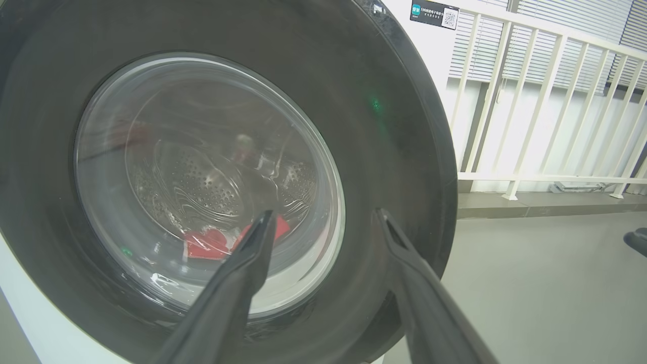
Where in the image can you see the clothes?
(207, 245)

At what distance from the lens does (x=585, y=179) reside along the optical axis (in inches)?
66.54

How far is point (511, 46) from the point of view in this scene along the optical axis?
51.49 inches

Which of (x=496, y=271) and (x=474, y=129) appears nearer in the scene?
(x=496, y=271)

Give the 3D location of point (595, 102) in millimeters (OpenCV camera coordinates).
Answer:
(1769, -615, 1506)

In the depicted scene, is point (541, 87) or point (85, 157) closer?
point (85, 157)

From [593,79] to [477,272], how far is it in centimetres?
154.8

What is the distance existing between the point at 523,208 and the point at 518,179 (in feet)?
0.638

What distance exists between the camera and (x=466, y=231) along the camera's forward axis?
1.304 meters

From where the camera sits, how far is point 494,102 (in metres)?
1.464

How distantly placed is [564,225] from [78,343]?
2.102m

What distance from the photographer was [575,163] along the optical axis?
1.653m

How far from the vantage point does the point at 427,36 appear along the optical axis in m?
0.302

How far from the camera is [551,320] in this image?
0.756m

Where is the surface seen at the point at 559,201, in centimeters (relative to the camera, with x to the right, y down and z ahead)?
(155.2, 3.5, 157.2)

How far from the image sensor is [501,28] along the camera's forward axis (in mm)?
1267

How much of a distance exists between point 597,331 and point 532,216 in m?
0.948
